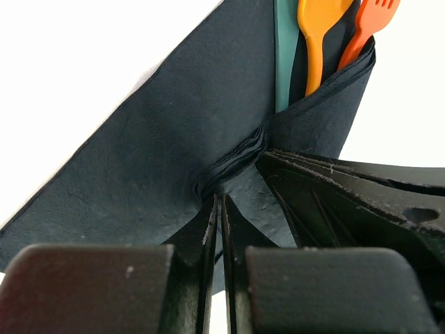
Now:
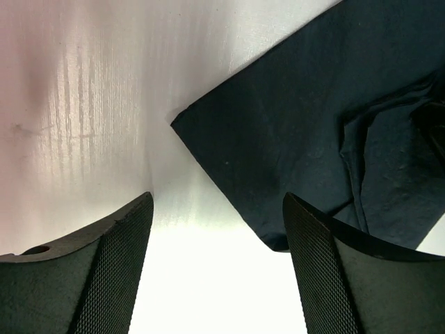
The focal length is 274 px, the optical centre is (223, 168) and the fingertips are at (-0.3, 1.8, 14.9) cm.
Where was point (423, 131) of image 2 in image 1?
[265, 180]
